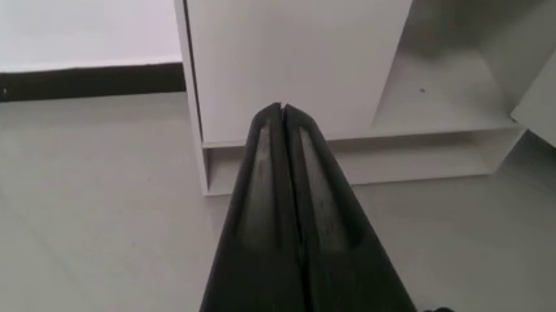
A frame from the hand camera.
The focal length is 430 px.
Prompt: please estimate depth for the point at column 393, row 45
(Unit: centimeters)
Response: That's 44.0 centimeters.

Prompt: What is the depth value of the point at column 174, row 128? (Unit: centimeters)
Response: 67.9 centimeters or so.

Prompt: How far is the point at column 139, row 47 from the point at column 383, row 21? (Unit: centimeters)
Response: About 39.4 centimeters.

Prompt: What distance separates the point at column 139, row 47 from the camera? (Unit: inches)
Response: 25.4 inches from the camera.

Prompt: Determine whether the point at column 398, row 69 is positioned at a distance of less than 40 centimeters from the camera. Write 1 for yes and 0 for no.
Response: 0

